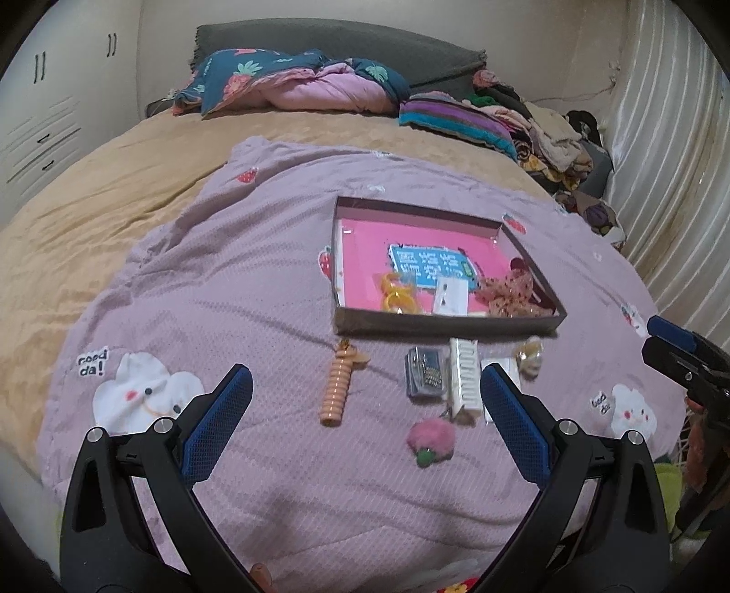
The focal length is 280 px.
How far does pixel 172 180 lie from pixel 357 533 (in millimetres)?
675

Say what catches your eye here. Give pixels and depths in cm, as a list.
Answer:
- small card (451,297): 32.0 cm
- dotted bow (509,292): 33.0 cm

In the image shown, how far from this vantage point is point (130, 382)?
180mm

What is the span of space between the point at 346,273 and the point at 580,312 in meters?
0.390

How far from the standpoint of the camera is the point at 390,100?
1111 mm

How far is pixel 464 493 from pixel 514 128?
1.847m

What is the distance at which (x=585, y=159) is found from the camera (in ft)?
4.340

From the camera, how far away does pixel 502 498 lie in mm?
171

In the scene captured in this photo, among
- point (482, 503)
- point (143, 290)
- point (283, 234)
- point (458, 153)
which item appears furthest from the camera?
point (458, 153)

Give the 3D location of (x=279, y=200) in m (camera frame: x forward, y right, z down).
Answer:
(0.406, -0.130, -0.141)

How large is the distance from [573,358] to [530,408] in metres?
0.325

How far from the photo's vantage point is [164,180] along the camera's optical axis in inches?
18.65

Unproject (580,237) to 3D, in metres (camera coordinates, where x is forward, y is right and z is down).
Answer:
(0.593, 0.592, -0.145)

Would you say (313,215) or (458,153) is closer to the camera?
(313,215)

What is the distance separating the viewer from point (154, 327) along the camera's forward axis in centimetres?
22.8

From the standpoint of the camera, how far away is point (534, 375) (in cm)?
27.1

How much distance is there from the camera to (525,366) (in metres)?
0.264

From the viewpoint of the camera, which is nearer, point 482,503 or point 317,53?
point 482,503
